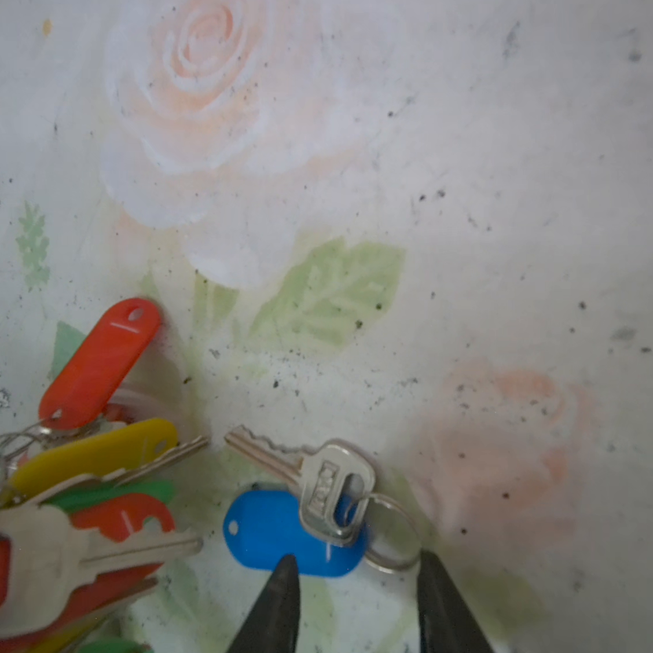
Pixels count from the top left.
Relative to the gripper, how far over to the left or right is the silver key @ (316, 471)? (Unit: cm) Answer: From here, 1.1 centimetres left.
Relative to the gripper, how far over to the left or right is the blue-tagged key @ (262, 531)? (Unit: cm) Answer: From here, 2.8 centimetres left.
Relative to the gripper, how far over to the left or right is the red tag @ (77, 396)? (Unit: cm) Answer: From here, 8.9 centimetres left.
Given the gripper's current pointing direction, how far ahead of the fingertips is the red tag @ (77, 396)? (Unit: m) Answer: Looks like 0.046 metres.
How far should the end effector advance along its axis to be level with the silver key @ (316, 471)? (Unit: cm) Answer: 2.6 centimetres from the fingertips.
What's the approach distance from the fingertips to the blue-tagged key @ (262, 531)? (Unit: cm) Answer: Looks like 2.4 centimetres.
